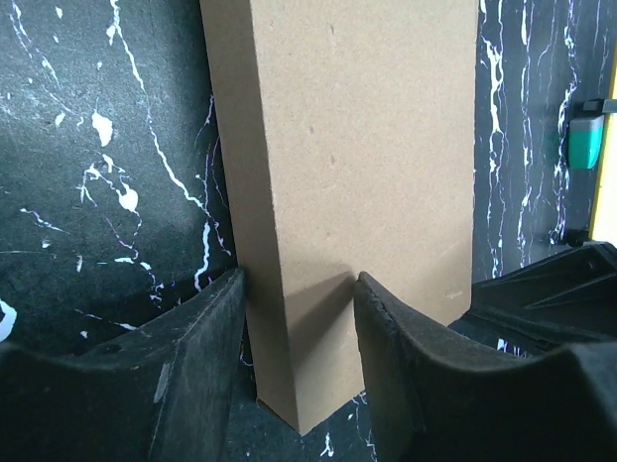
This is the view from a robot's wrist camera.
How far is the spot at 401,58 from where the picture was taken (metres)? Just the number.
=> 0.149
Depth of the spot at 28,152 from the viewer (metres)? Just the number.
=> 0.101
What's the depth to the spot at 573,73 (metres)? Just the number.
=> 0.389
